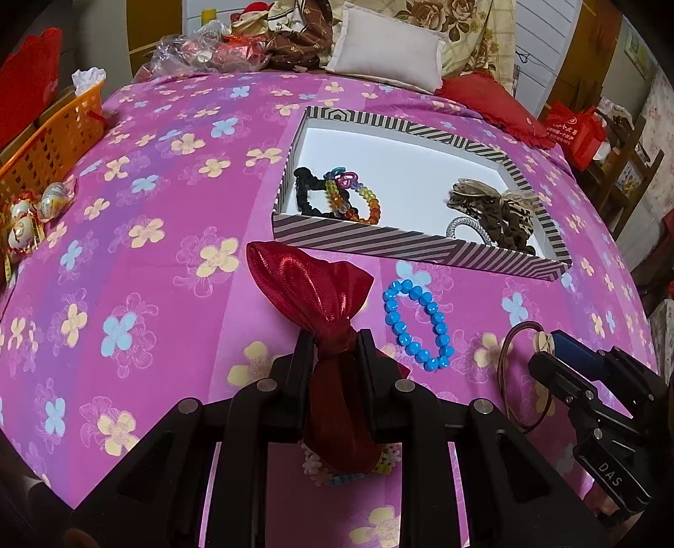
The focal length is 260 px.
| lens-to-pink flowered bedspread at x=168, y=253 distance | 191 mm |
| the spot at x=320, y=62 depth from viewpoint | 666 mm |
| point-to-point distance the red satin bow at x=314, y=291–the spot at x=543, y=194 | 518 mm |
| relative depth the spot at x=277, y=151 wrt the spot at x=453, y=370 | 120 mm |
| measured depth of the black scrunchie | 223 mm |
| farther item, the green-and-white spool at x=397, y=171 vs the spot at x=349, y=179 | not in frame |
